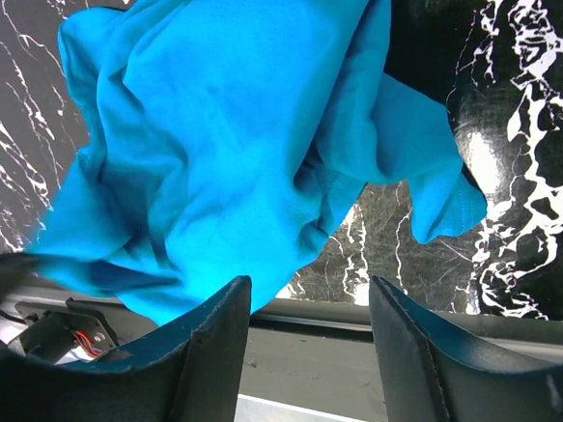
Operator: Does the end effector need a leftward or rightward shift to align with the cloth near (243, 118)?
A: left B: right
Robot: A
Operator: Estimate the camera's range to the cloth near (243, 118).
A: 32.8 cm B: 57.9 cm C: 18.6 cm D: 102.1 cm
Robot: C
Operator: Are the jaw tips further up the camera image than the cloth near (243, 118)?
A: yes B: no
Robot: B
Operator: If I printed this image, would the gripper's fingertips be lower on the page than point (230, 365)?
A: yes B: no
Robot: B
